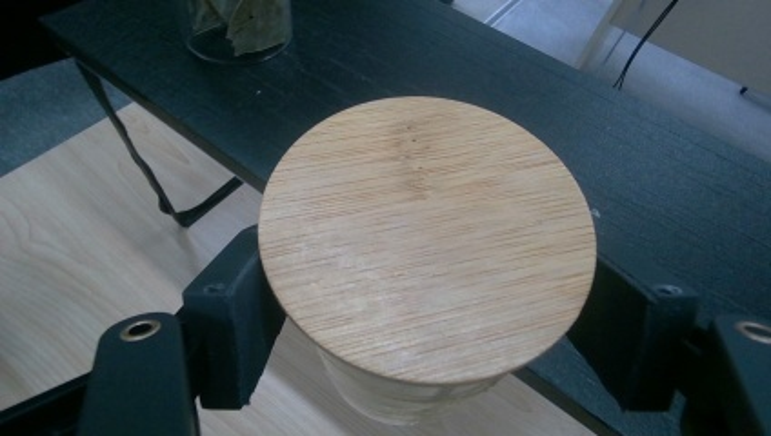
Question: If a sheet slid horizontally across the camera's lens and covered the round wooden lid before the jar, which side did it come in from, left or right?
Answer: Right.

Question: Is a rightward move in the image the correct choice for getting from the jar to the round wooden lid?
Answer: Yes.

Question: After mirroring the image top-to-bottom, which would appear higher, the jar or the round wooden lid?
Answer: The round wooden lid.

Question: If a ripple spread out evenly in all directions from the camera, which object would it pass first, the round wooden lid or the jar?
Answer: The round wooden lid.

